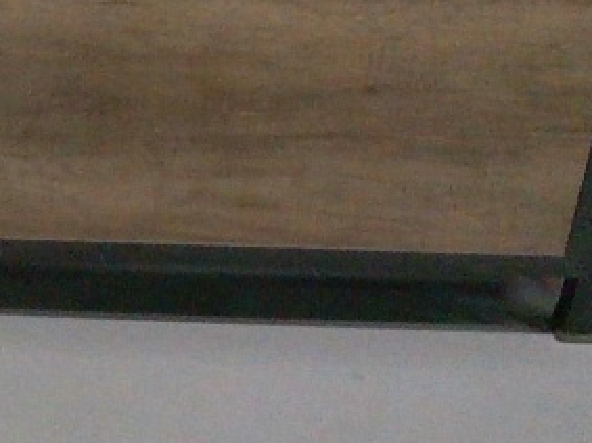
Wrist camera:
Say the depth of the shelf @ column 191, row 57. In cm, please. The camera is 90.4 centimeters from the shelf @ column 191, row 57.
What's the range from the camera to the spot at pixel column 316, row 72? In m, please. 0.922 meters.
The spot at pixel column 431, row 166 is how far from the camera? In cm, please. Around 97.9 centimeters.
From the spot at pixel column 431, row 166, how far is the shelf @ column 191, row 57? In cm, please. Just about 29.5 centimeters.
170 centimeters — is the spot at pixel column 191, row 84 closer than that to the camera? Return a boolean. True
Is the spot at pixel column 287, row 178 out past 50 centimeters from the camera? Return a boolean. True
